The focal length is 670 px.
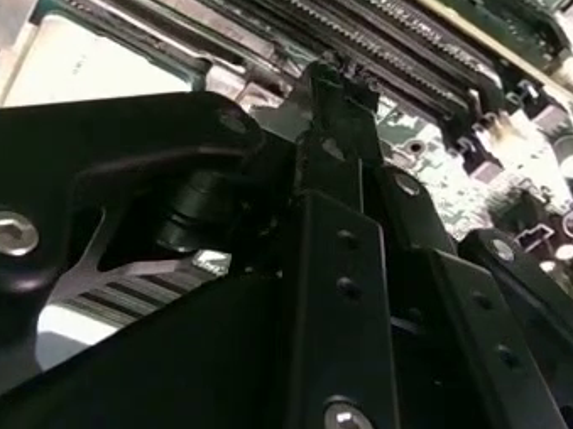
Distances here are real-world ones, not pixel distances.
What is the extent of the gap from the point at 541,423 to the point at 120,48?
118 mm

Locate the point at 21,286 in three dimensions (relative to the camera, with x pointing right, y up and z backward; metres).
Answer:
(-0.027, -0.007, -0.069)

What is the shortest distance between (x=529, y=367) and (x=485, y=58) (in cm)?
9.5

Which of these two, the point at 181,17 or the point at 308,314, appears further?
the point at 181,17

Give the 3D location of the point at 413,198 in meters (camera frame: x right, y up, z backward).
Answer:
(0.023, 0.003, -0.123)

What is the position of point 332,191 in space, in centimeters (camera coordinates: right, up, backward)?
(0.7, 0.4, -10.9)

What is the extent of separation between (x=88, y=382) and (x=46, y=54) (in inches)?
4.28

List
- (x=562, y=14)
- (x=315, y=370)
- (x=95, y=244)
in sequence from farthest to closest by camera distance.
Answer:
(x=562, y=14), (x=95, y=244), (x=315, y=370)

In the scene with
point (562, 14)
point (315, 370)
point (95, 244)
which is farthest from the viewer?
point (562, 14)

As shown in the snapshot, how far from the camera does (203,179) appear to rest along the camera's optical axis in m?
0.10

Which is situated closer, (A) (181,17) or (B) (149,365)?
(B) (149,365)

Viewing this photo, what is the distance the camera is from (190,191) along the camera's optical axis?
10.6cm

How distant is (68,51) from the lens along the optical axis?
15.2 centimetres

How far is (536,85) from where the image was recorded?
0.15 m

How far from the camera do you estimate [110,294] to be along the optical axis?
222mm

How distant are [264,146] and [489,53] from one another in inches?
2.93

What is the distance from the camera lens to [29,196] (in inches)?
3.03

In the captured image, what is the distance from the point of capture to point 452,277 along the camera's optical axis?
9.6 centimetres

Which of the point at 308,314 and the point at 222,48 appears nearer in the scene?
the point at 308,314

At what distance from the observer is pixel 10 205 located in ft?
0.24

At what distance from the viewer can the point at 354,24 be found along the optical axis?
0.15 meters

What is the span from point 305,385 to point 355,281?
0.02 meters

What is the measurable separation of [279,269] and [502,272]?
0.04 m
